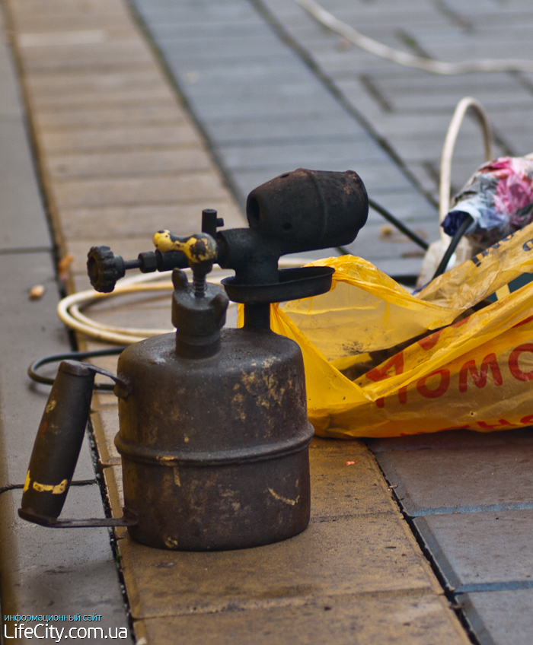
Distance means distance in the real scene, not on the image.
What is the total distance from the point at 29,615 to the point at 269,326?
0.80 m

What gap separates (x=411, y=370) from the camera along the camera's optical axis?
3.59 m

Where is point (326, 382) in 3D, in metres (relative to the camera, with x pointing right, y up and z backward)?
(0.13, -0.14, -3.66)

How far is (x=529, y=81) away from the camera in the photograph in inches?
394

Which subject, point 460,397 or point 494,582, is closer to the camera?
point 494,582

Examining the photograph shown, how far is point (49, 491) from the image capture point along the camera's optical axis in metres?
2.85

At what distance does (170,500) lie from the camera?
9.51ft

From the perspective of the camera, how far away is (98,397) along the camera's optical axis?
14.0ft

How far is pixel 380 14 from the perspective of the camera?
12648mm

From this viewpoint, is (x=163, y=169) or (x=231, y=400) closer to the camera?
(x=231, y=400)

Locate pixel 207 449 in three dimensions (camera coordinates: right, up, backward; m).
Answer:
(-0.10, -0.22, -2.83)

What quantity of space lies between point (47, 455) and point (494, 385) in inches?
47.4

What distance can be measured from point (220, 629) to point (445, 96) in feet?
23.6

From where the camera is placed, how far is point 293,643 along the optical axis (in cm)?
255

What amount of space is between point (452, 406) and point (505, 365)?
0.54 ft

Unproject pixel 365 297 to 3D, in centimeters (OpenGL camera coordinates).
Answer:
(23, 6, -376)

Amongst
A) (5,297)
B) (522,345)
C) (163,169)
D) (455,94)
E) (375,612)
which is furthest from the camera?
(455,94)

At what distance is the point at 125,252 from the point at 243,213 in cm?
76

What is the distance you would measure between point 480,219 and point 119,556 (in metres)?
1.64

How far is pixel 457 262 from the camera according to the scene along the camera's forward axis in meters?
4.61

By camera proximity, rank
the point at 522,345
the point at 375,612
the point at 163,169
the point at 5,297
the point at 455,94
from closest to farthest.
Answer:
the point at 375,612 < the point at 522,345 < the point at 5,297 < the point at 163,169 < the point at 455,94

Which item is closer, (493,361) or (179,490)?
(179,490)

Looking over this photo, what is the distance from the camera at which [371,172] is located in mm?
7527
